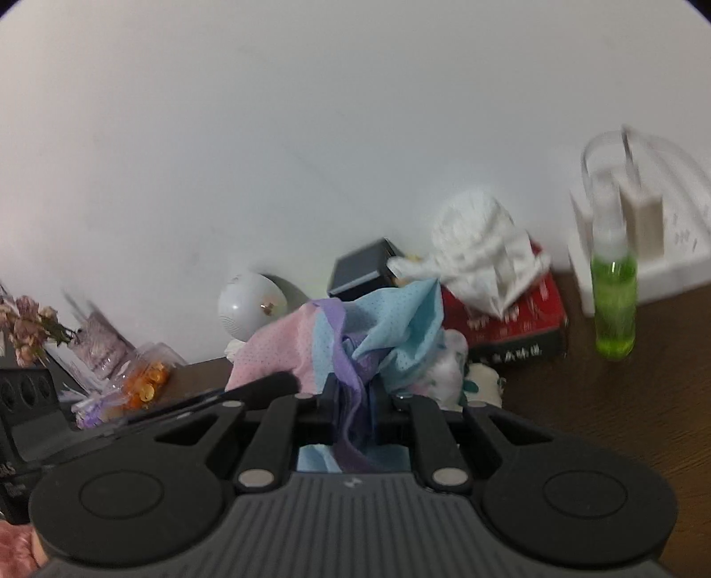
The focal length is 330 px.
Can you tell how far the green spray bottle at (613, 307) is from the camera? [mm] 155 millimetres
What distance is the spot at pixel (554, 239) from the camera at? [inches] 9.6 inches
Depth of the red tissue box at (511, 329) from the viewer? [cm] 21.5 centimetres
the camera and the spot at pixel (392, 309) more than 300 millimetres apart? no
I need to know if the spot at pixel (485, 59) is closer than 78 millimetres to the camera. no
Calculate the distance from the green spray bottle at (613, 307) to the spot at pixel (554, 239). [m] 0.106 metres
